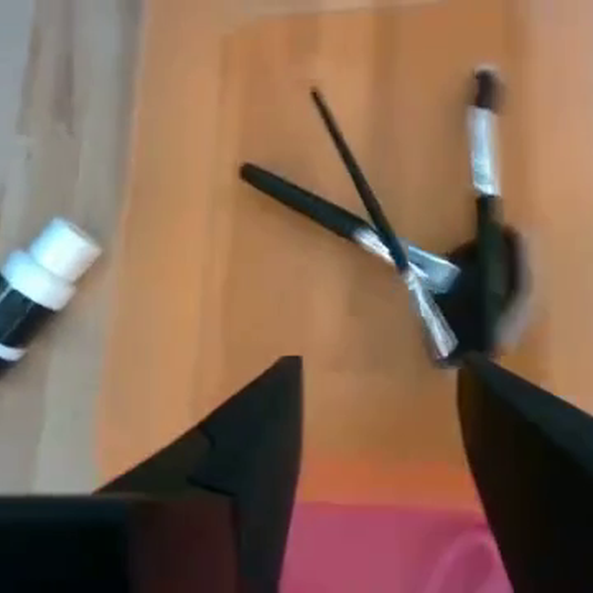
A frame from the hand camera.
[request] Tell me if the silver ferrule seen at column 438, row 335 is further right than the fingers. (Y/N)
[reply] Y.
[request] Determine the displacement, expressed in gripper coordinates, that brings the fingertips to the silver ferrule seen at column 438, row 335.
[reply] Right 1.4 in, down 1.9 in, forward 5.1 in.
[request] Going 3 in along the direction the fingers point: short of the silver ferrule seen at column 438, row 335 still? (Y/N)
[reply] Y.
